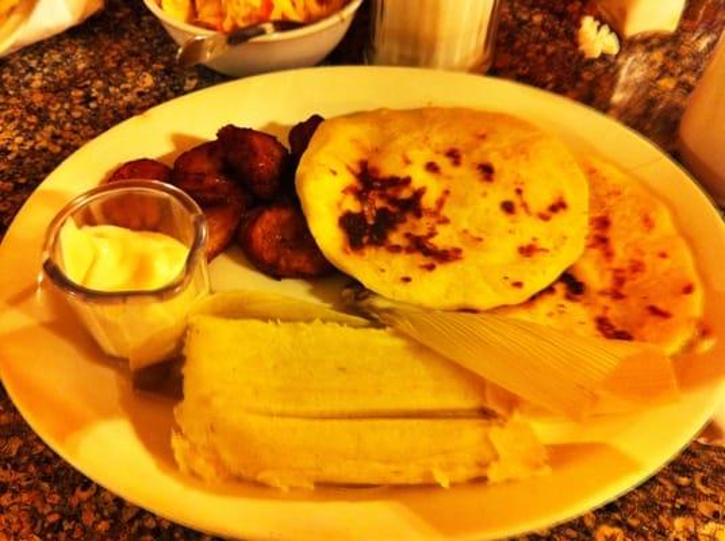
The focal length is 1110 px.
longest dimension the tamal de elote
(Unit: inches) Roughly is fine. Around 5 inches.
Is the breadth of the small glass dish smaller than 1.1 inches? Nope.
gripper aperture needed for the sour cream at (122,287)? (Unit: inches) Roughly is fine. Around 2 inches.
